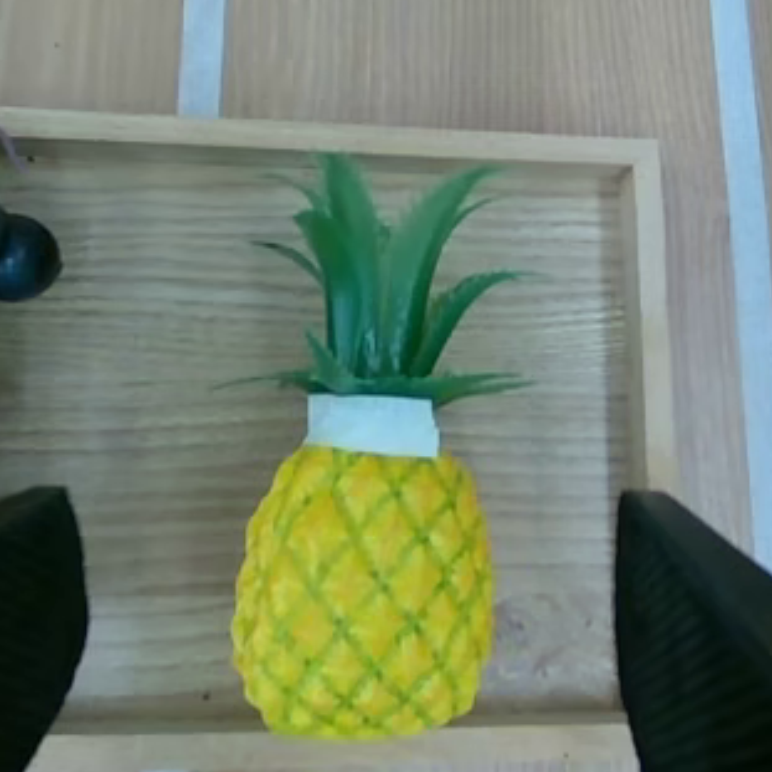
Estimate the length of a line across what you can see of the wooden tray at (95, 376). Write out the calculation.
Real size ~ 15.8 cm
Opposite edges: (289, 765), (321, 127)
Apparent size = sqrt((321 - 289)**2 + (765 - 127)**2) = 639 px
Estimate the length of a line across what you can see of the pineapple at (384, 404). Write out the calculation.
Real size ~ 11.0 cm
Opposite edges: (360, 738), (398, 223)
Apparent size = sqrt((398 - 360)**2 + (738 - 223)**2) = 516 px
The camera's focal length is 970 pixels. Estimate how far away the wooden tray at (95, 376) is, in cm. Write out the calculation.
Distance = focal length * real size / apparent size = 970 * 15.8 / 639 = 24.0 cm
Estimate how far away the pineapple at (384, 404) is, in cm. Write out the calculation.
Distance = focal length * real size / apparent size = 970 * 11.0 / 516 = 20.7 cm
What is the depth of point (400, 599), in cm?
19.4
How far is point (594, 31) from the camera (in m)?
0.301
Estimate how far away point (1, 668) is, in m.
0.097
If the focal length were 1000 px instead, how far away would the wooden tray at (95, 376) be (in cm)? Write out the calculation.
Distance = focal length * real size / apparent size = 1000 * 15.8 / 639 = 24.7 cm
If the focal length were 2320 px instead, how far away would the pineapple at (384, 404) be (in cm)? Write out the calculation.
Distance = focal length * real size / apparent size = 2320 * 11.0 / 516 = 49.5 cm
